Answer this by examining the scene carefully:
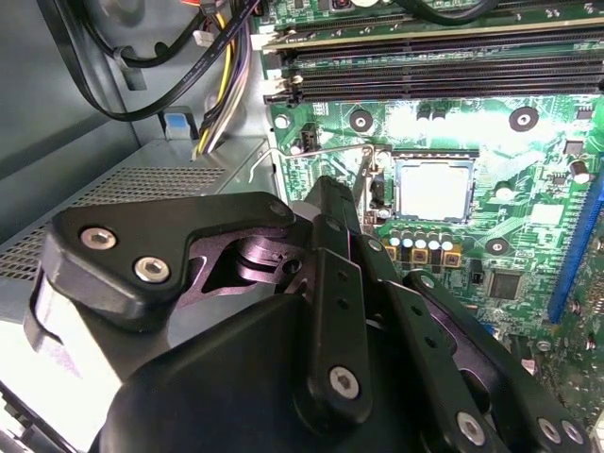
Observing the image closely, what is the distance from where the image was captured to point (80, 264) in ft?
0.22

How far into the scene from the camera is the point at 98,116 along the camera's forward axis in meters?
0.23

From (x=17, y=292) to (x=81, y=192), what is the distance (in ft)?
0.26

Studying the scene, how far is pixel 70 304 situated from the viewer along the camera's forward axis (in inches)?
2.69

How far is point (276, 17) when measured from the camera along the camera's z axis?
176 mm

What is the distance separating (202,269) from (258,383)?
0.04 meters

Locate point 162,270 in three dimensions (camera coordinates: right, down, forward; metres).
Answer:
(-0.027, 0.009, 0.073)

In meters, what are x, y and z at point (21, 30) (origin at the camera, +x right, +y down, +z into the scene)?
(-0.136, -0.094, 0.179)

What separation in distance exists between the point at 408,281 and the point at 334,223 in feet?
0.10

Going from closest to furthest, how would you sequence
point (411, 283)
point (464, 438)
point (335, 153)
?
point (464, 438), point (411, 283), point (335, 153)

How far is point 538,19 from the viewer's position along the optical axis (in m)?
0.12

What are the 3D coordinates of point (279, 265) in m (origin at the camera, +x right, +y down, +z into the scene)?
(-0.007, 0.013, 0.115)

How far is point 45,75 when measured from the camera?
0.634 ft

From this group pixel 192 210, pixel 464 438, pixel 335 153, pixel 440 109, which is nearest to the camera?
pixel 464 438

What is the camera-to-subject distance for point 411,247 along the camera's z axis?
22.3 cm

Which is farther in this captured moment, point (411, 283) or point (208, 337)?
point (411, 283)

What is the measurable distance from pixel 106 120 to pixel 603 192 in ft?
0.90

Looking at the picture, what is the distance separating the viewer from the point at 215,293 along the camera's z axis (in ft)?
0.34

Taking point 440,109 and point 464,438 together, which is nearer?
point 464,438

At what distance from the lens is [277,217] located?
11.1cm

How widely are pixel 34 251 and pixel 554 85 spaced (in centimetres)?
23.1

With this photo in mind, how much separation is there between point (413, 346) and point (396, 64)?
0.13 metres

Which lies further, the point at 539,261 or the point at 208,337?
the point at 539,261
